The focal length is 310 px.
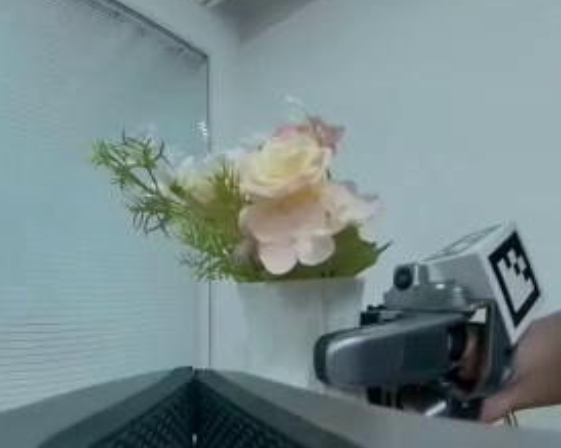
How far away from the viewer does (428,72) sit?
1221mm

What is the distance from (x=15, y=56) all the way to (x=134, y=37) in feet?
1.825

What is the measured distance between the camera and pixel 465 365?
17.8cm

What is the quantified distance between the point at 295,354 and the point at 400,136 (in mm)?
1276

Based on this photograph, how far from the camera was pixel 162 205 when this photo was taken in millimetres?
149

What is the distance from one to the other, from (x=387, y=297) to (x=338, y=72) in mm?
1412

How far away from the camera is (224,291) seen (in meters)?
1.372

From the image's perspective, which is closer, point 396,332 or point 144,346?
point 396,332

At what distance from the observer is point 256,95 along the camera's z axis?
163.6 cm

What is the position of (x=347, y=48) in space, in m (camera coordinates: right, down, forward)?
(0.353, -0.835, 1.409)

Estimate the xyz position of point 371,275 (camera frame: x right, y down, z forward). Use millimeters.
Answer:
(362, 200, 1245)

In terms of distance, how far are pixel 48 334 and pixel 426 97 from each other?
63.60 inches

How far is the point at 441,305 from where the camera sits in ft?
0.659

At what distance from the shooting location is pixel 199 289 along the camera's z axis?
1.273 m

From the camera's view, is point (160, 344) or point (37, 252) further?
point (160, 344)

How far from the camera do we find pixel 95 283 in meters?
0.872

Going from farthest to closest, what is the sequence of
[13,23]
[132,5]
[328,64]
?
[328,64], [132,5], [13,23]

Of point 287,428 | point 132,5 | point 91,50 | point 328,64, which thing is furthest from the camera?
point 328,64

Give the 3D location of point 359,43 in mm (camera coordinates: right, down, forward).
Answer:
(407, -840, 1382)

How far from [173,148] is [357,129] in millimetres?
801

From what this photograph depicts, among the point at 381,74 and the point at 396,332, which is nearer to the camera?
the point at 396,332

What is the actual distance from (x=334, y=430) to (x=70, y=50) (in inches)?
50.93

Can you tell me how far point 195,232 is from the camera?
0.501ft
